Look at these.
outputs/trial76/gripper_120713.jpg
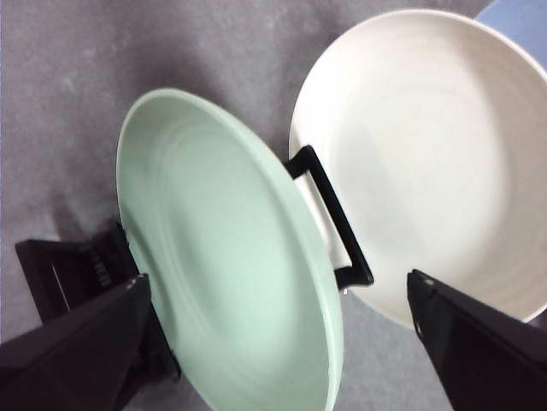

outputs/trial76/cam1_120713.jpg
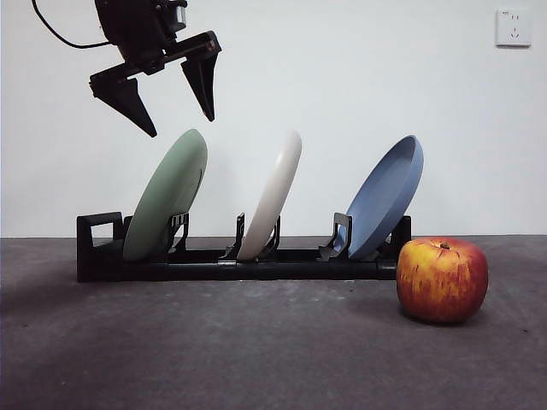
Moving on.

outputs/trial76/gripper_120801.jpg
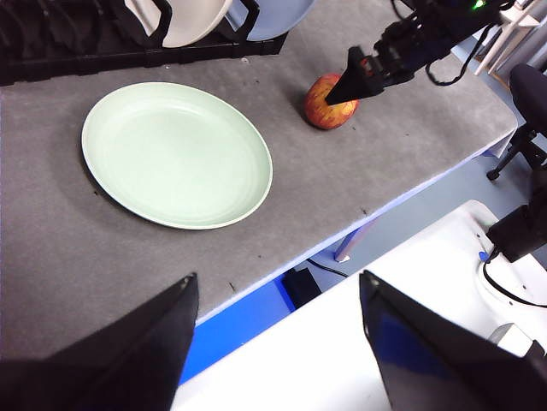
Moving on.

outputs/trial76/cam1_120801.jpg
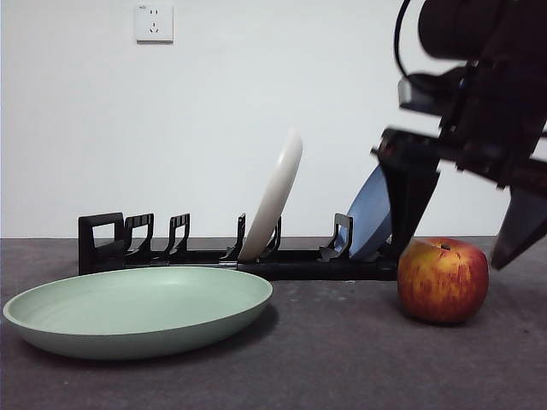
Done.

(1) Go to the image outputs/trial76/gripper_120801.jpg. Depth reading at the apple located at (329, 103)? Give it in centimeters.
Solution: 52.9 centimetres.
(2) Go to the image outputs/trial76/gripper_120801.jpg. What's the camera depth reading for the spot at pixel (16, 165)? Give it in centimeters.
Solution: 35.8 centimetres.
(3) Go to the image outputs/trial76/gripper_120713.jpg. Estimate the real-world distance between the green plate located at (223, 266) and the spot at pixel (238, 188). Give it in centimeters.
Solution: 6.3 centimetres.
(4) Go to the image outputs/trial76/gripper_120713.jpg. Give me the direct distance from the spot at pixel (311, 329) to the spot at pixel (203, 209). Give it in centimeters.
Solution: 10.0 centimetres.
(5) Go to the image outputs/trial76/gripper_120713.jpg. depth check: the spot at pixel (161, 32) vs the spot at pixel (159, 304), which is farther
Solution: The spot at pixel (161, 32).
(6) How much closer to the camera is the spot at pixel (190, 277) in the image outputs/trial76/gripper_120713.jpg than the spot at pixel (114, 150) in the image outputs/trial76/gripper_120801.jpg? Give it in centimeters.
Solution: 11.9 centimetres.
